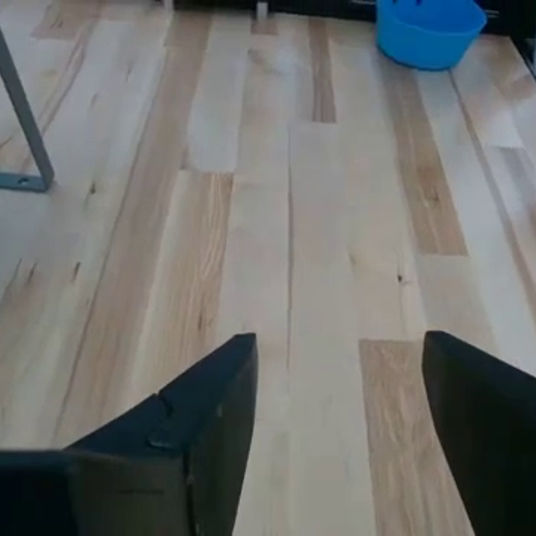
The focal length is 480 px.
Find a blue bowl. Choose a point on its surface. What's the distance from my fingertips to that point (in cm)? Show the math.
Where the fingertips would meet: pixel (345, 357), depth ≈ 11.0 cm
Blue bowl: pixel (419, 42), depth ≈ 49.1 cm
Ahead = object depth - fingertip depth = 49.1 - 11.0 = 38.1 cm
Right of the fingertips ≈ 11.1 cm
Down from the fingertips ≈ -25.5 cm
Straight-line distance = √(ahead² + right² + down²) = √(38.1² + 11.1² + (-25.5)²) = 47.2 cm
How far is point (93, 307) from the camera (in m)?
0.296
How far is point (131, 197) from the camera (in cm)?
35.6
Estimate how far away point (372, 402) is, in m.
0.277
